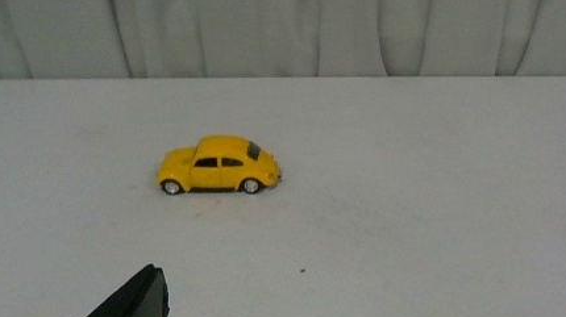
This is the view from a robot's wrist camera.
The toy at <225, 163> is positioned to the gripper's left.
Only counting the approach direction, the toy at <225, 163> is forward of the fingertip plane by 332 millimetres.
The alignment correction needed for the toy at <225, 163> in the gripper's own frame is 88 millimetres to the left and 180 millimetres down.
